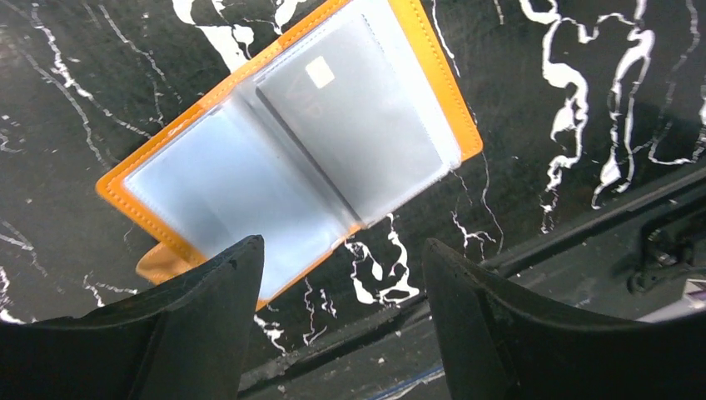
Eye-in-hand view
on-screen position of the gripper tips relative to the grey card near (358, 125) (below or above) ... below
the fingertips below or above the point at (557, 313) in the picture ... above
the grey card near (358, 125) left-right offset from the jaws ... right 0.008 m
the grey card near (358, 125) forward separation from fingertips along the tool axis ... 0.050 m
